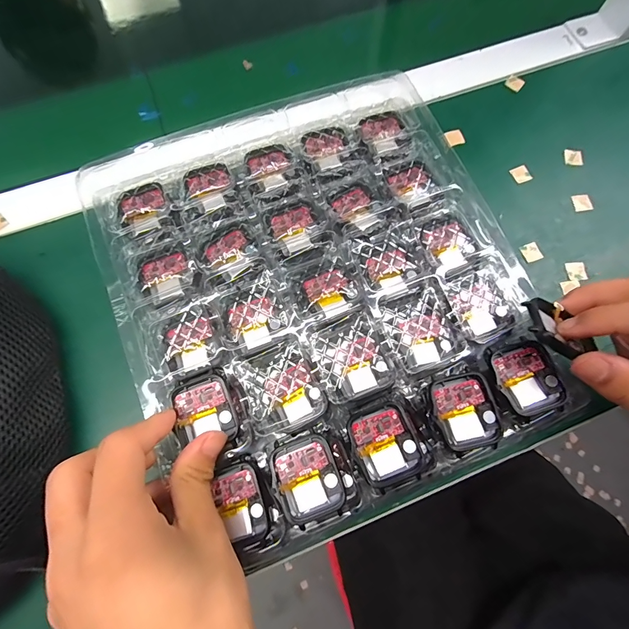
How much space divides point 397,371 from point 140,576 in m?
0.167

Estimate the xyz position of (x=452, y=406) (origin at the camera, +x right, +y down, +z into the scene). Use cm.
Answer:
(8.5, 5.6, 21.4)

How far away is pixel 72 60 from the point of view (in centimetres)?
83.9

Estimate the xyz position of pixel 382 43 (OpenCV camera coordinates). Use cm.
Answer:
(13.9, -55.3, 71.2)

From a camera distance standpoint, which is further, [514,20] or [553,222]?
[514,20]

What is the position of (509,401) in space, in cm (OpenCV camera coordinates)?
(12.1, 5.4, 21.6)

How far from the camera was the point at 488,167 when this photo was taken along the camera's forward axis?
309 millimetres

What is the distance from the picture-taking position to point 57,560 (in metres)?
0.142

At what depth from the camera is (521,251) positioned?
11.33 inches

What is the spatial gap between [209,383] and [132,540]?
0.093m

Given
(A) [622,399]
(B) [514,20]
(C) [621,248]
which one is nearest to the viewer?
(A) [622,399]

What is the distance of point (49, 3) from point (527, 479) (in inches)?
48.70

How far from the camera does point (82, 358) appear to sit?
0.264 m

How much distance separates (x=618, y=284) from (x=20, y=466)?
1.202 feet

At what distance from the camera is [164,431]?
7.58 inches

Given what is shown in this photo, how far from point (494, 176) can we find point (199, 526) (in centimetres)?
33.9

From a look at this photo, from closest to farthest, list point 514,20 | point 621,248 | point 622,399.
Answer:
1. point 622,399
2. point 621,248
3. point 514,20

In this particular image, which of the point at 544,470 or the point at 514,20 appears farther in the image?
the point at 514,20

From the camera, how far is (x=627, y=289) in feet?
0.662

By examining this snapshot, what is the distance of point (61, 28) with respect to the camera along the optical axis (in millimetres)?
796

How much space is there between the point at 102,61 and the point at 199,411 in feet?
3.511

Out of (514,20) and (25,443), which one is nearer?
(25,443)

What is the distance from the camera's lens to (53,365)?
24.0 cm
